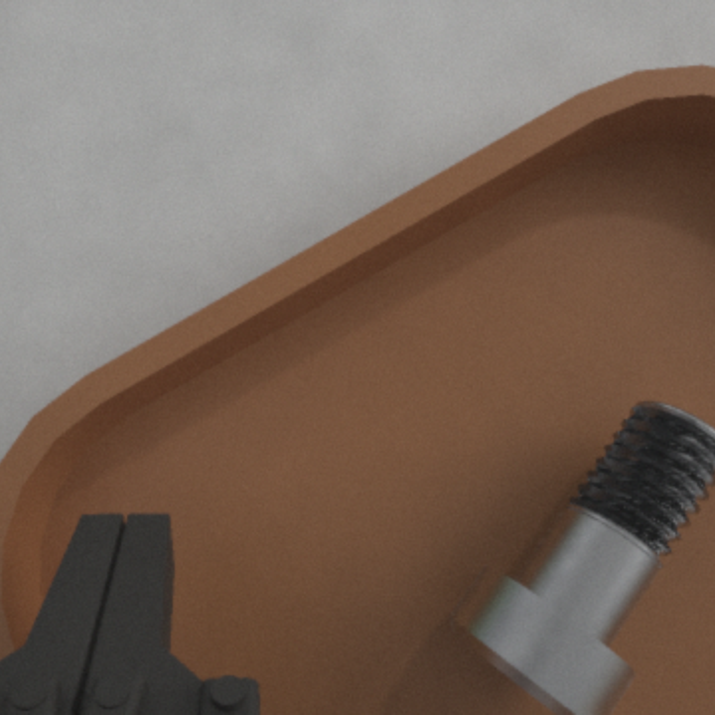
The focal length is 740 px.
the tray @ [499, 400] left/right of gripper: Right
measured depth of point [696, 267]: 166 millimeters
forward distance from fingertips along the gripper's axis to the tray: 35 millimeters
